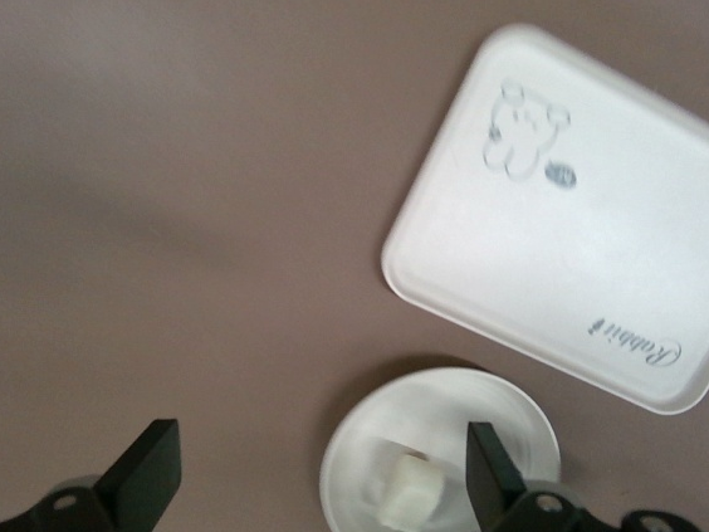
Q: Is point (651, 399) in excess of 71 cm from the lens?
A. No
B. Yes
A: A
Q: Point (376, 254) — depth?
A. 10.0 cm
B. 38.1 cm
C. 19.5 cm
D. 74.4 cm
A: B
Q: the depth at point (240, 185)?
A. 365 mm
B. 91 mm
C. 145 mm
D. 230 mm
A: A
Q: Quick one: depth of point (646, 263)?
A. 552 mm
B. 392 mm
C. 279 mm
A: B
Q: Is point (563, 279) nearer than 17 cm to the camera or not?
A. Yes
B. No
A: B
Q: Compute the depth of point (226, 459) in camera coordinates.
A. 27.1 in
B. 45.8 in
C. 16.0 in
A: C
